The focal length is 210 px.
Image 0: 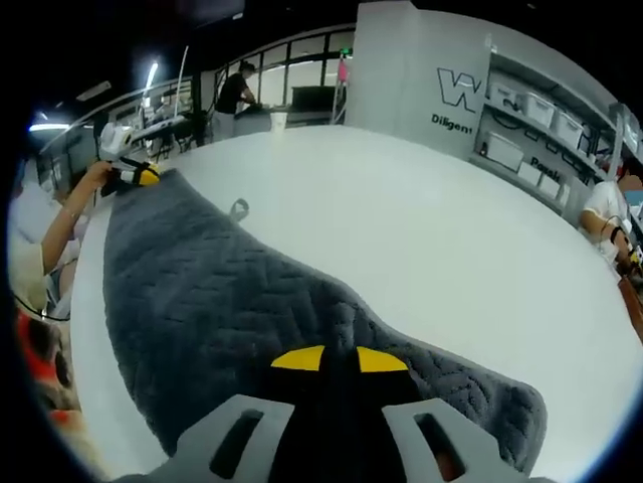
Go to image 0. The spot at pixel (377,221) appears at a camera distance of 25.5 centimeters.
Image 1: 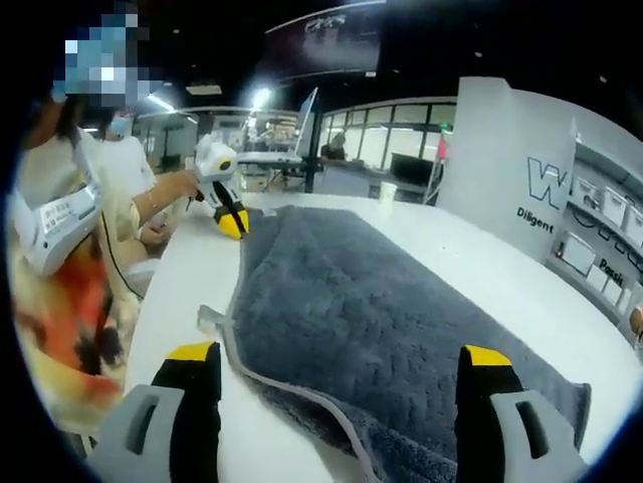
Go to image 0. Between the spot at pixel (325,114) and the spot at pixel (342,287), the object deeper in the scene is the spot at pixel (325,114).
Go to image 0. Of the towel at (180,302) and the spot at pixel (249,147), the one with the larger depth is the spot at pixel (249,147).
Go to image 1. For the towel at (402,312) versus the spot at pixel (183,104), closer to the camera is the towel at (402,312).
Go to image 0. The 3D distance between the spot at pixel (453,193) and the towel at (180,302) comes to 47.1 centimeters.
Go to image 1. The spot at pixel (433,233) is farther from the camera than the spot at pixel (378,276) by 29.8 centimeters.
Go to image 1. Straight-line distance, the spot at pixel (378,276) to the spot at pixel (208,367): 27.2 centimeters.
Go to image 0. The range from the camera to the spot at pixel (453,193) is 38.0 centimeters.
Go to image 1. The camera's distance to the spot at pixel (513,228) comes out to 182.9 centimeters.
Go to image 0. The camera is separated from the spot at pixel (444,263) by 20.2 centimeters.
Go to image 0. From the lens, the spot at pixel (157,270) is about 14.5 centimeters away.
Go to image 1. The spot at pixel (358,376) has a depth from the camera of 15.6 centimeters.
